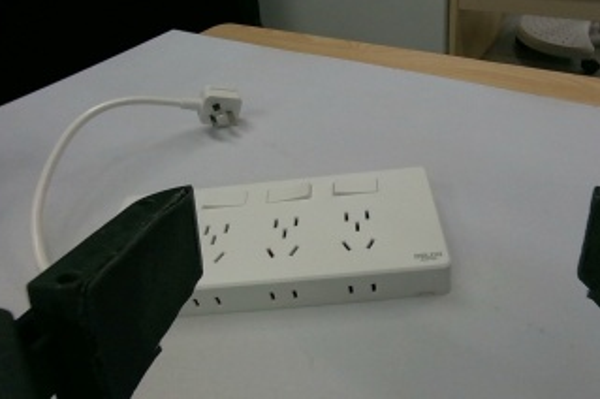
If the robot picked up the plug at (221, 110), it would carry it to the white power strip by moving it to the right in the frame.
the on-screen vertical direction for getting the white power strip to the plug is up
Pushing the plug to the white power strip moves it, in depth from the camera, closer
